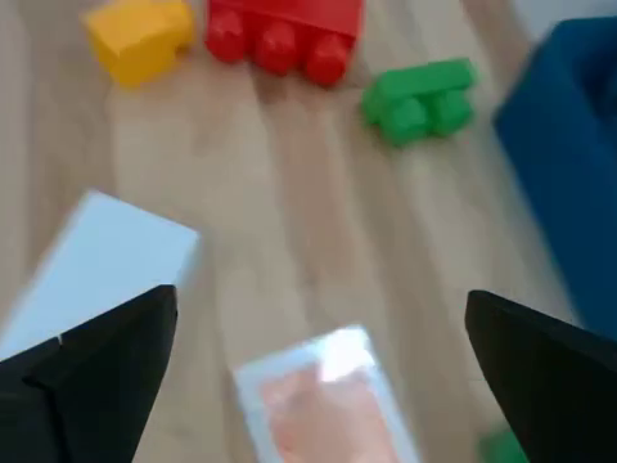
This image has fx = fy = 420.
Input: Work out which of the surface at (187, 178) and the surface at (469, 180) is closer to the camera. Reply in plain English.
Output: Between the surface at (469, 180) and the surface at (187, 178), the nearer to the camera turns out to be the surface at (187, 178).
Input: Work out which of the surface at (441, 81) and the surface at (286, 413) is closer to the camera. Reply in plain English.
Output: Between the surface at (286, 413) and the surface at (441, 81), the nearer to the camera turns out to be the surface at (286, 413).
Input: What depth would a depth sensor at the camera report for the surface at (503, 269)? A rough figure will do. Reply in plain English.
Output: From where the picture was taken, the surface at (503, 269) is about 26 centimetres away.
